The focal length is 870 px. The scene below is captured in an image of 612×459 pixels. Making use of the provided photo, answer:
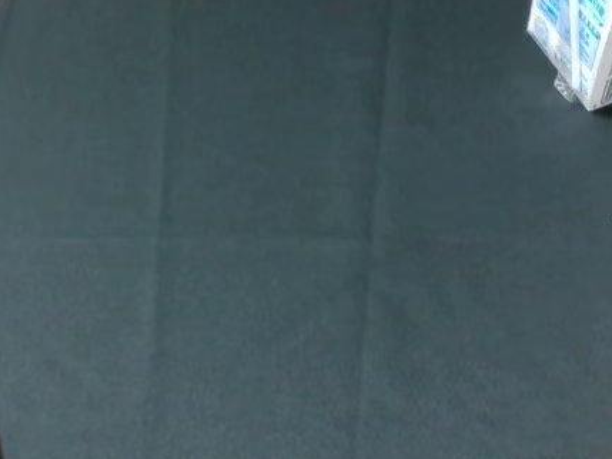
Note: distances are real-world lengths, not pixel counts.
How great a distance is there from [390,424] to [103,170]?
0.647 feet

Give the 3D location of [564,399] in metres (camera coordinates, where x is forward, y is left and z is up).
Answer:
(0.365, -0.109, -0.072)

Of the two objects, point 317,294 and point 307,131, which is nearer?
point 317,294

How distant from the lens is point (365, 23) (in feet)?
1.609

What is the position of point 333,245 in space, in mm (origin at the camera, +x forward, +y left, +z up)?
(414, -13, -8)

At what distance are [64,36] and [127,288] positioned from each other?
0.174 meters

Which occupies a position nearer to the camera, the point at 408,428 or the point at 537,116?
the point at 408,428

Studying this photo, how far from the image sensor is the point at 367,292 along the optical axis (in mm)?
399

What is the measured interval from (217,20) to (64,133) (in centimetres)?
10.9

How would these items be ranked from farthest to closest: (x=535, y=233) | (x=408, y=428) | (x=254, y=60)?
(x=254, y=60)
(x=535, y=233)
(x=408, y=428)

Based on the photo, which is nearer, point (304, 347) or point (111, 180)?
point (304, 347)

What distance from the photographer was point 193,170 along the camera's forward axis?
0.444 metres

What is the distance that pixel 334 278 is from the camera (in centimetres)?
40.4

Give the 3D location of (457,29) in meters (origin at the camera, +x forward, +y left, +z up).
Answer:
(0.484, -0.084, 0.111)

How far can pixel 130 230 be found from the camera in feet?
1.400

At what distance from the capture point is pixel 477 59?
0.471 meters

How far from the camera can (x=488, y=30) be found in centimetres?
48.1

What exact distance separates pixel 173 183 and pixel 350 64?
0.118 meters

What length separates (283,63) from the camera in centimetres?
47.9

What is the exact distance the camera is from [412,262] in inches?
15.98

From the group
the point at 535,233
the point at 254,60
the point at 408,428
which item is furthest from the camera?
the point at 254,60

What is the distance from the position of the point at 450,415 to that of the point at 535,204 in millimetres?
117

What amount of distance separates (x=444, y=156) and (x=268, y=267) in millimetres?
107
